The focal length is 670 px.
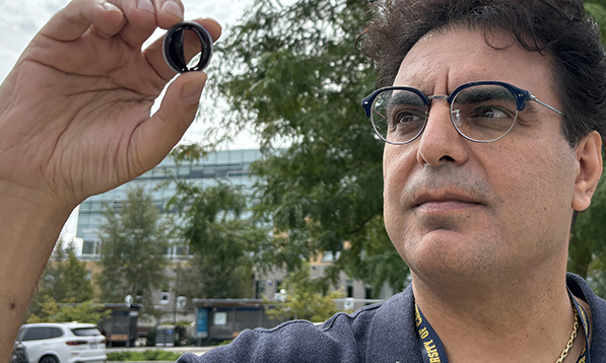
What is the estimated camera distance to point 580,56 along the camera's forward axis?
6.36ft

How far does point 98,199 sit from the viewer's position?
139 feet

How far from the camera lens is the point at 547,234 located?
1.69 meters

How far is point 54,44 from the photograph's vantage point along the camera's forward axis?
1.33m

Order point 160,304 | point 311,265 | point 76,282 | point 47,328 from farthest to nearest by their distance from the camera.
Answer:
point 160,304 > point 76,282 > point 47,328 > point 311,265

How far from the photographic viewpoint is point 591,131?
2000 mm

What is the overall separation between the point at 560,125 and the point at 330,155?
542 centimetres

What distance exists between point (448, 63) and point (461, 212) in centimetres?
48

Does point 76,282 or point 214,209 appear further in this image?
point 76,282

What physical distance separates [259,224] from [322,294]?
1.17 meters

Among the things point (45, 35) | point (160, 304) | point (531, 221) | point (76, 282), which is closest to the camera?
point (45, 35)

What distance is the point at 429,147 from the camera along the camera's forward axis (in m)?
1.70

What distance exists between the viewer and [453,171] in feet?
5.47

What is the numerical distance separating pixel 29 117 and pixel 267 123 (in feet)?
20.8

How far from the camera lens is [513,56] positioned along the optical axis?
1.84m

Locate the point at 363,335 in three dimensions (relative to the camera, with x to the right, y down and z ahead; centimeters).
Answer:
(17, 42, 182)

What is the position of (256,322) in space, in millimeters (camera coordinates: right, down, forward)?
(-2341, 7264, 34976)

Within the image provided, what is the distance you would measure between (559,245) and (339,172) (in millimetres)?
5477

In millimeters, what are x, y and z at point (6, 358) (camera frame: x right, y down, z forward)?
(-505, 305, 1221)

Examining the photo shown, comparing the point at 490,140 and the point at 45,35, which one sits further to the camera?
the point at 490,140

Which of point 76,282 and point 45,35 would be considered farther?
point 76,282

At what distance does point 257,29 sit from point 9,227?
264 inches

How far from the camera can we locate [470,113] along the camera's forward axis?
1746mm
